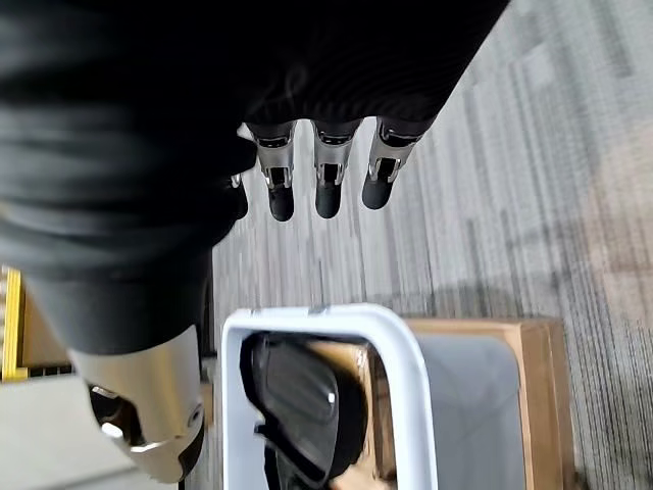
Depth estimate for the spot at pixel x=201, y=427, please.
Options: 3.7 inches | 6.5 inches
3.7 inches
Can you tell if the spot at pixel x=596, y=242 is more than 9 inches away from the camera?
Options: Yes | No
Yes
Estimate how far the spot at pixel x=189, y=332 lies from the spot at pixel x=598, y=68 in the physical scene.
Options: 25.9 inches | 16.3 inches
25.9 inches
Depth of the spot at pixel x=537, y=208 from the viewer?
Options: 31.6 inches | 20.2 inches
20.2 inches
